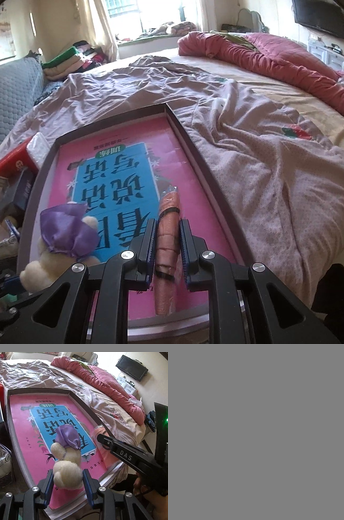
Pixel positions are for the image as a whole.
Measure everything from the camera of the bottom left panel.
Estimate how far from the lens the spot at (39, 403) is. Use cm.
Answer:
It's roughly 22.1 cm from the lens.
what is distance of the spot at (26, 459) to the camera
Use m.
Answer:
The camera is 0.118 m from the spot at (26, 459).
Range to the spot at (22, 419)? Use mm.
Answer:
I'd say 160 mm.
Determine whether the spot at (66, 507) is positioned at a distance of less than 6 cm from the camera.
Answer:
No.
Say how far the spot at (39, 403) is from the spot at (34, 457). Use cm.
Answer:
Around 16.3 cm, point to point.
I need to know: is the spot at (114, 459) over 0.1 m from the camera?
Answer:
Yes.
